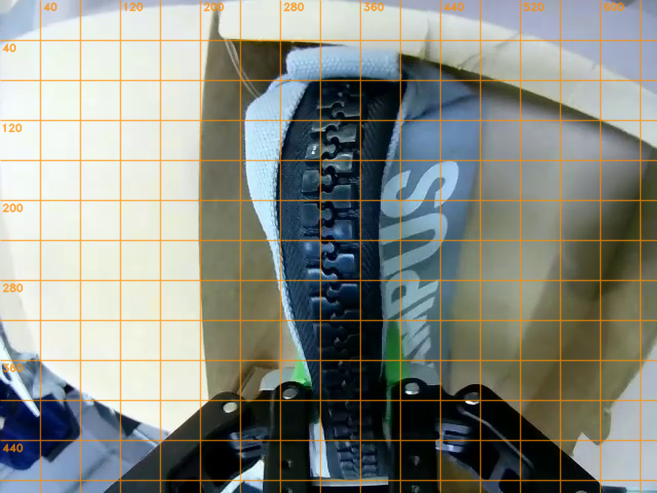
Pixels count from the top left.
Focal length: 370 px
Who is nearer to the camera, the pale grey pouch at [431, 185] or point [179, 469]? point [179, 469]
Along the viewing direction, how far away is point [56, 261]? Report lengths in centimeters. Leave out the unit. 18.2
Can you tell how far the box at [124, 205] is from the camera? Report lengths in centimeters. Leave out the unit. 15.0
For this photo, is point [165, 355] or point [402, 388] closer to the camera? point [402, 388]
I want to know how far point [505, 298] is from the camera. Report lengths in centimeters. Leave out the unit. 19.6
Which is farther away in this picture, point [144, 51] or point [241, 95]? point [241, 95]
